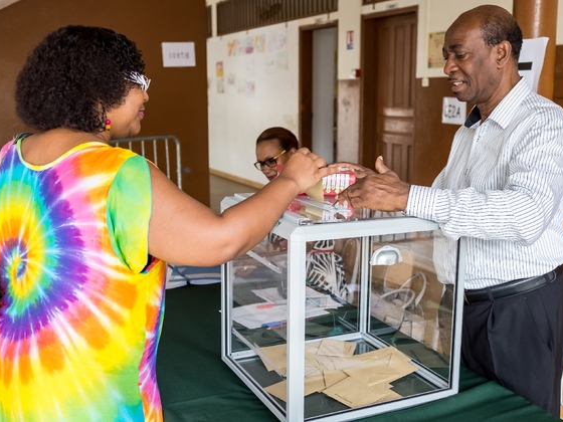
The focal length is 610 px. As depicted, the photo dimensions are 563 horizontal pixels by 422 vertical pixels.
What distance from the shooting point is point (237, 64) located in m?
9.46

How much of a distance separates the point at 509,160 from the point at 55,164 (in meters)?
1.06

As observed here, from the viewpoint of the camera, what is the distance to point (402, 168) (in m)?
6.40

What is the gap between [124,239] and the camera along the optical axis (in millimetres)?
952

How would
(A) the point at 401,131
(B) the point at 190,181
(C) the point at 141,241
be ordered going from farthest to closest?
(A) the point at 401,131, (B) the point at 190,181, (C) the point at 141,241

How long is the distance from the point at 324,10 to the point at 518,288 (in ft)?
19.9

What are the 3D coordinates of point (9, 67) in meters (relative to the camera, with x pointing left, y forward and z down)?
(1.99, 4.48, -1.05)

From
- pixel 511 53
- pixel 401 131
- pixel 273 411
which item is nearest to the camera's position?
pixel 273 411

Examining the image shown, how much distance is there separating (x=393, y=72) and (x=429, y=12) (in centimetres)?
100

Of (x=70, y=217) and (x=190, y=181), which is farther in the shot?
(x=190, y=181)

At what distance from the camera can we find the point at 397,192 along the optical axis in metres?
1.32

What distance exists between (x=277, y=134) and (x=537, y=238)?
169 centimetres

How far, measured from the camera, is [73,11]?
4.56m

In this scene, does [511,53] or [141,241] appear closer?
[141,241]

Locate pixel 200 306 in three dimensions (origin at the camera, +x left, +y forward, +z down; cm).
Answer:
(27, 201, 32)

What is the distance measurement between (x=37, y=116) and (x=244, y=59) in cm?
841

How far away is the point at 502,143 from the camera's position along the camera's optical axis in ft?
5.04

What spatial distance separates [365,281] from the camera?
1613mm

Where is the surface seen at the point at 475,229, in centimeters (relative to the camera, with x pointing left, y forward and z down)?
(-41, 128, 4)

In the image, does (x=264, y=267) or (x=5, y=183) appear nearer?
(x=5, y=183)

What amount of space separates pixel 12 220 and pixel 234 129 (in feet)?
28.8

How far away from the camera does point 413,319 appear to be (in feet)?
4.70

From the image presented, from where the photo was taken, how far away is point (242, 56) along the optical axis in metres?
9.21
